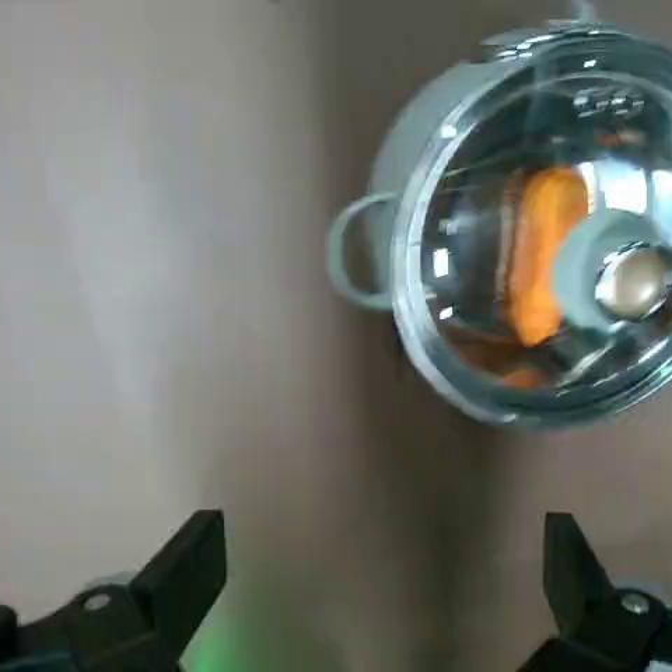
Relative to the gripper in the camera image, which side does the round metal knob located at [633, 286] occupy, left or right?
Right

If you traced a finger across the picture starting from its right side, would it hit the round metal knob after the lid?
No

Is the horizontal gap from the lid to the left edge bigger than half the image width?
Yes

